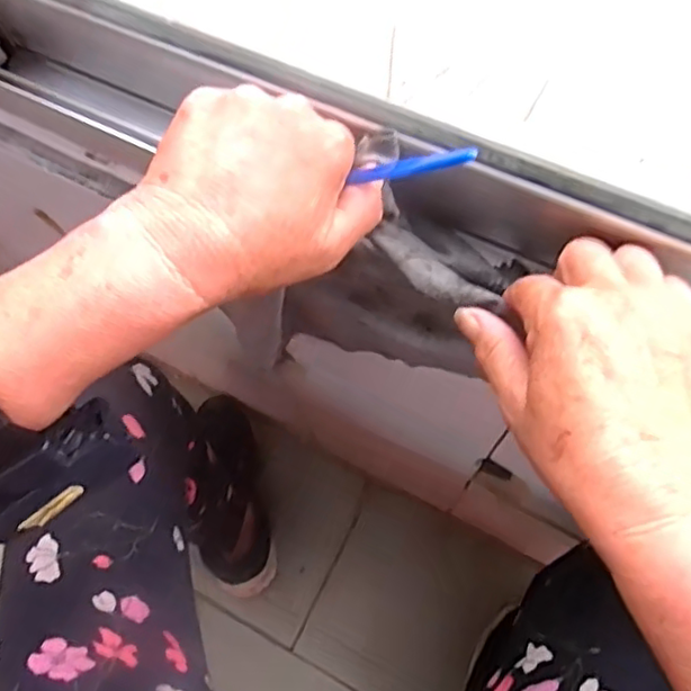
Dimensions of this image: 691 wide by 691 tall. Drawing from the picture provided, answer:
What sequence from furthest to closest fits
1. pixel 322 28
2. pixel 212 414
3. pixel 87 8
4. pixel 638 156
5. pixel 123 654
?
pixel 322 28 → pixel 638 156 → pixel 212 414 → pixel 123 654 → pixel 87 8

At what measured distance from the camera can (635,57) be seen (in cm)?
146.4

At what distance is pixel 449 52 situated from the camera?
4.899ft

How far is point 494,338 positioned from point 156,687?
13.75 inches

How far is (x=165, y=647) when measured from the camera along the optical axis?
1.648ft

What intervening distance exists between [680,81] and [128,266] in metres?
1.532

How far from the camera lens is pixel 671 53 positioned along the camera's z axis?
148.5 cm

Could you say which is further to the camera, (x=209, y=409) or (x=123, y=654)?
(x=209, y=409)

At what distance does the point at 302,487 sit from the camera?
3.069ft

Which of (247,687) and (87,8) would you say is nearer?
(87,8)

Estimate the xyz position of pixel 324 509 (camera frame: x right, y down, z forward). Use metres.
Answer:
(-0.028, 0.215, 0.933)

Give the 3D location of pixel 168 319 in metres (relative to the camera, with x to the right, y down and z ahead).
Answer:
(-0.073, -0.011, 0.284)

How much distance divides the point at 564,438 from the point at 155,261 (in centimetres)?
17.4

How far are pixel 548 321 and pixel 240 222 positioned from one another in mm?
133

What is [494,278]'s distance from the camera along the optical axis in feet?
1.200

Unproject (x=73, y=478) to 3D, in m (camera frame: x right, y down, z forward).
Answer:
(-0.118, 0.058, 0.303)

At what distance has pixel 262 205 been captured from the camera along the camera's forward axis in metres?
0.284

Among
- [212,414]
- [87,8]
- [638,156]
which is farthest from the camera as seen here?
[638,156]

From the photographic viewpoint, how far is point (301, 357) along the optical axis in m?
0.860

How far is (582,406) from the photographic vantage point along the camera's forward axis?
0.877 feet

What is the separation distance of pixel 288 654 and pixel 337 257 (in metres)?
0.718

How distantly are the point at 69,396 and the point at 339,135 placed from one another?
15.9 centimetres

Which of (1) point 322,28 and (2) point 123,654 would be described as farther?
(1) point 322,28
